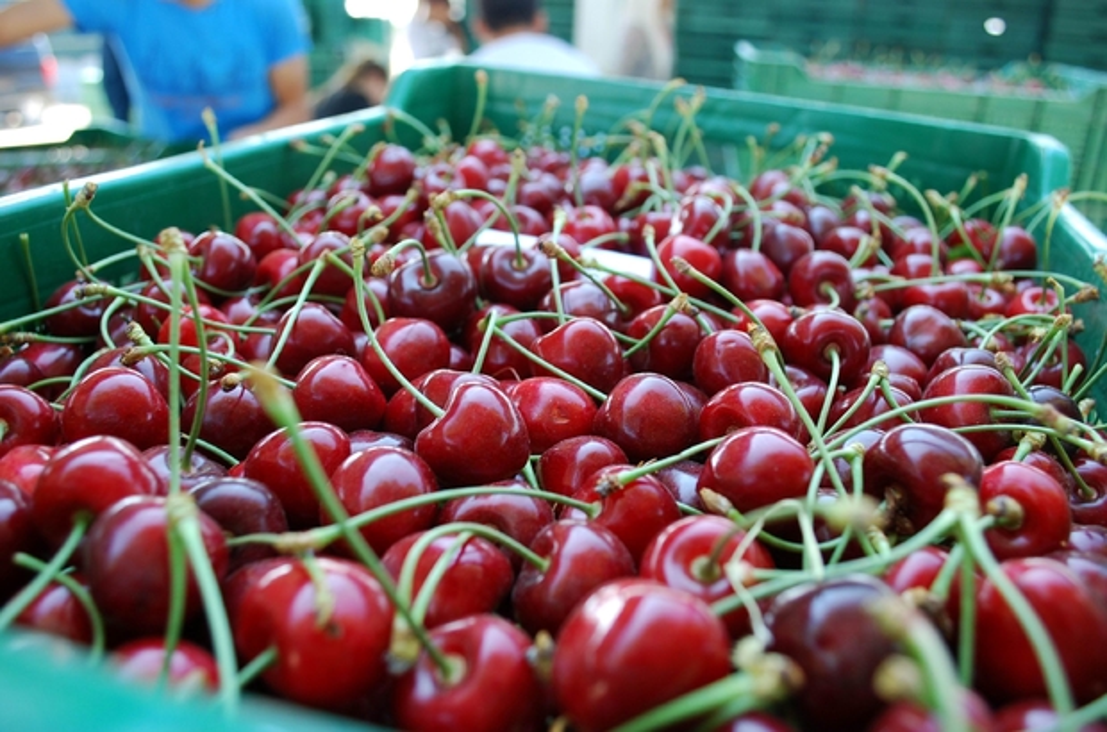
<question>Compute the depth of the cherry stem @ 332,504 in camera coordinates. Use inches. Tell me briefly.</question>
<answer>The depth is 6.8 in.</answer>
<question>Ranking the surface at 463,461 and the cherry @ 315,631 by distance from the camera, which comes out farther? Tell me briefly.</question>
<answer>That would be the surface at 463,461.</answer>
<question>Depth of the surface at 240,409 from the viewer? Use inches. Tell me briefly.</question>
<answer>9.1 in, roughly.</answer>
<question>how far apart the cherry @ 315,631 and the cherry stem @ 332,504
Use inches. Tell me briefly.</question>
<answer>approx 0.8 in</answer>
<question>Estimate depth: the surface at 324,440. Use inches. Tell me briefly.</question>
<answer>Close to 8.5 in.</answer>
